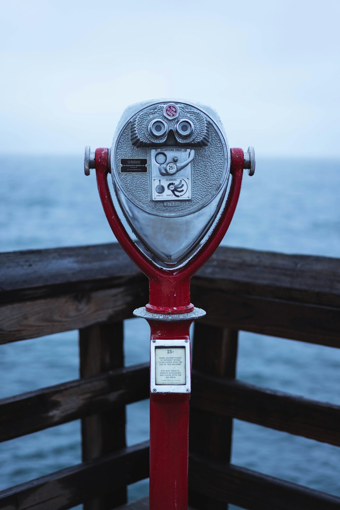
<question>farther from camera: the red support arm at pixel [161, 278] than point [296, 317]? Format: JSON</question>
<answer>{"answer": false}</answer>
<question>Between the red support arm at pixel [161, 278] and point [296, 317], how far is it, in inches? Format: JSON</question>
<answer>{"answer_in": 22}</answer>
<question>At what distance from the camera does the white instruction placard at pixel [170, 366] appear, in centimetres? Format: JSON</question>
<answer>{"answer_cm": 205}</answer>
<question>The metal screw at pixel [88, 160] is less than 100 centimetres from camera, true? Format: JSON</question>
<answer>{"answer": false}</answer>
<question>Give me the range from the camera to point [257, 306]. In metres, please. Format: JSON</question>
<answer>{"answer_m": 2.50}</answer>
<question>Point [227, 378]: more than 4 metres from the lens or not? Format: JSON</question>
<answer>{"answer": false}</answer>
